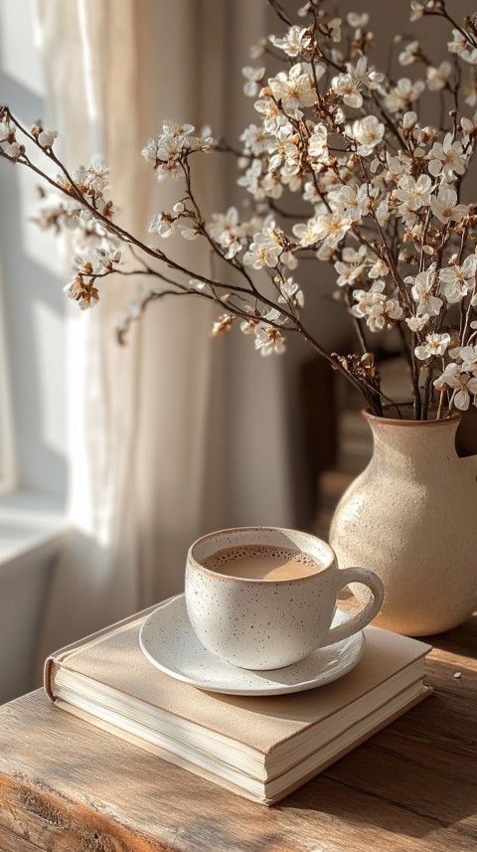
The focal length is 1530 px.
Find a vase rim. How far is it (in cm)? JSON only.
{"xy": [408, 421], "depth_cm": 101.9}
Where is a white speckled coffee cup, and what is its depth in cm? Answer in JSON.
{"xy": [271, 602], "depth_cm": 90.3}
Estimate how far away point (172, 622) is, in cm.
99.9
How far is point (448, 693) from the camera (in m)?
0.996
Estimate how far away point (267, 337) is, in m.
0.980
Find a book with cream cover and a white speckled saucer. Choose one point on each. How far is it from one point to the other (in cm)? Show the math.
Book with cream cover: at (236, 721), depth: about 89.1 cm
White speckled saucer: at (233, 680), depth: about 92.7 cm
Offset across the image: about 1.8 cm
Depth offset = 92.7 - 89.1 = 3.6 cm
Straight-line distance = sqrt(offset across the image^2 + depth offset^2) = sqrt(1.8^2 + 3.6^2) = 4.0 cm
